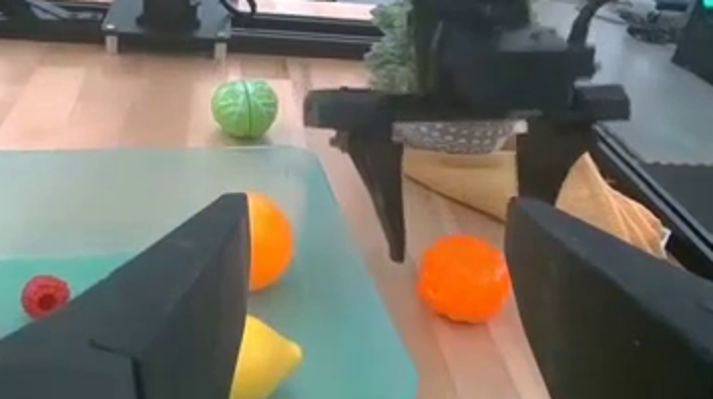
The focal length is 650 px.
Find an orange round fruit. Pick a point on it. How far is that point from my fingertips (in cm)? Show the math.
Where the fingertips would meet: at (368, 235), depth ≈ 10.9 cm
Orange round fruit: at (464, 287), depth ≈ 35.7 cm
Ahead = object depth - fingertip depth = 35.7 - 10.9 = 24.8 cm
Right of the fingertips ≈ 7.7 cm
Down from the fingertips ≈ 7.1 cm
Straight-line distance = √(ahead² + right² + down²) = √(24.8² + 7.7² + 7.1²) = 26.9 cm
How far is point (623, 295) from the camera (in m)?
0.07
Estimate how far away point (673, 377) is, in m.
0.06
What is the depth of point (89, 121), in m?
0.52
